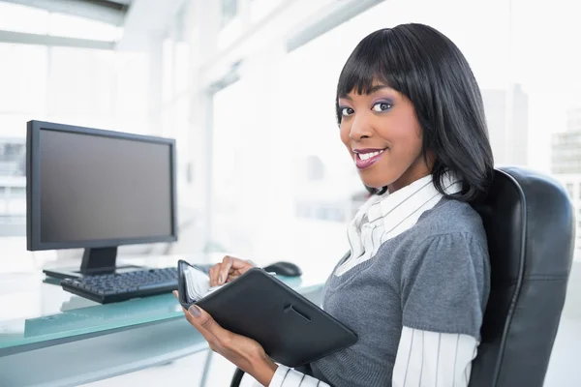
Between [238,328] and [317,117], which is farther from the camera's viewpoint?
[317,117]

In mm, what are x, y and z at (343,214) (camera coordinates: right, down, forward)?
(257, 101, 2148)

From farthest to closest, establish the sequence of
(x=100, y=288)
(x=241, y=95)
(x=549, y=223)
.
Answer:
(x=241, y=95) > (x=100, y=288) > (x=549, y=223)

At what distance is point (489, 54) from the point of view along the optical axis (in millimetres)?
1331

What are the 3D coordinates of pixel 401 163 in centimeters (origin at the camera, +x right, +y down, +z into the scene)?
(21, -6, 82)

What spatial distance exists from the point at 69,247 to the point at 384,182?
94cm

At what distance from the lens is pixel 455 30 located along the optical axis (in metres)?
1.43

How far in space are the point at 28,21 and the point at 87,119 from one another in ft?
4.12

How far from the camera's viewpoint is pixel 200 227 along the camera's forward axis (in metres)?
3.65

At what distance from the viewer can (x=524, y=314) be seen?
0.65 m

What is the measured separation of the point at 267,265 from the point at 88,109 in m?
5.22

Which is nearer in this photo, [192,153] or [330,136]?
[330,136]

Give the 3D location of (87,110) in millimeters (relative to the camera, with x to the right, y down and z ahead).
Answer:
(-2676, -1092, 5824)

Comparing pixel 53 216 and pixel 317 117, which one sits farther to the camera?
pixel 317 117

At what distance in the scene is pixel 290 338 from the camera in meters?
0.82

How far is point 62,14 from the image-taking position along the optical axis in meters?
5.39

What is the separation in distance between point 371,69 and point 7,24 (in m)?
5.69

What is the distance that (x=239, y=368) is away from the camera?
96cm

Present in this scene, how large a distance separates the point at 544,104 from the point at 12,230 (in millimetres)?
2782

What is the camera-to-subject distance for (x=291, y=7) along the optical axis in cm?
236

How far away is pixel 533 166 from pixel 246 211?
6.16ft

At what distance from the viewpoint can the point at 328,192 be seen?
2266 millimetres

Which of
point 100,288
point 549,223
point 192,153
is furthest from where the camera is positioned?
point 192,153
